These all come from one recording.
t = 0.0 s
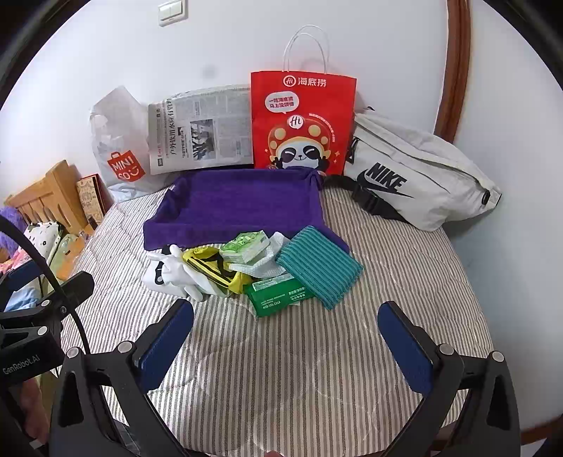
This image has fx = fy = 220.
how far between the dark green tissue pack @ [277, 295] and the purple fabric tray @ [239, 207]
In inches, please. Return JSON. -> {"result_in": 9.2}
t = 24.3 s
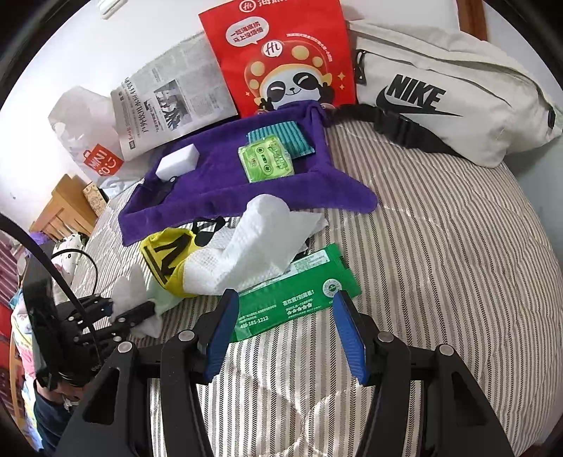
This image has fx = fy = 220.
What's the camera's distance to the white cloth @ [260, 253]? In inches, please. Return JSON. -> {"result_in": 7.5}
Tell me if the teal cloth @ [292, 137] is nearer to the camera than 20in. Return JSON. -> {"result": true}
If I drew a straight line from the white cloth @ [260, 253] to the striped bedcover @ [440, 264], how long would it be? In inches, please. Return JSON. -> {"result_in": 6.8}
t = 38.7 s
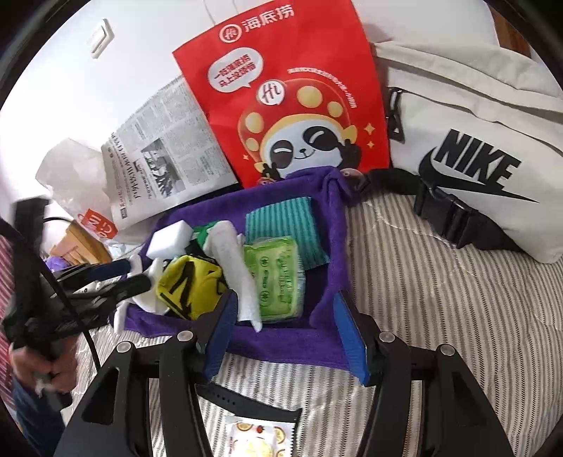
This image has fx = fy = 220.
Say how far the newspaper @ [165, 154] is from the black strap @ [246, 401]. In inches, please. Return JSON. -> {"result_in": 14.4}
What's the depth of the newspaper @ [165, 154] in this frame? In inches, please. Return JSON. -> {"result_in": 12.0}
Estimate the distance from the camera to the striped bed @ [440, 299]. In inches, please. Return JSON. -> {"result_in": 6.0}
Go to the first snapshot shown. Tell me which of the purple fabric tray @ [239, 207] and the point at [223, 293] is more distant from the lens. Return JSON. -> {"result": "purple fabric tray @ [239, 207]"}
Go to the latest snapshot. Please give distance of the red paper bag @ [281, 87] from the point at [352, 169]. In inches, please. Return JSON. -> {"result_in": 5.6}
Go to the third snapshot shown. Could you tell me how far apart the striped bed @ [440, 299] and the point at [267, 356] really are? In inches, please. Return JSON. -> {"result_in": 6.3}
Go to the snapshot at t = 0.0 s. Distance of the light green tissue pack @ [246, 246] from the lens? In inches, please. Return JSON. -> {"result_in": 11.8}
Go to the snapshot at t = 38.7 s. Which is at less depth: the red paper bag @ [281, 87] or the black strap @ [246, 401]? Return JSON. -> {"result": "black strap"}
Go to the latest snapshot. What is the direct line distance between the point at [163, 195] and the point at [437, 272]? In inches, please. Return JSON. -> {"result_in": 17.0}
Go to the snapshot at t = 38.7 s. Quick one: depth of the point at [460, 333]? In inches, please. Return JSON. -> {"result_in": 4.8}
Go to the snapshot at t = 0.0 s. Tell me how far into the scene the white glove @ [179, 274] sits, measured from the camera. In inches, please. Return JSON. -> {"result_in": 10.9}
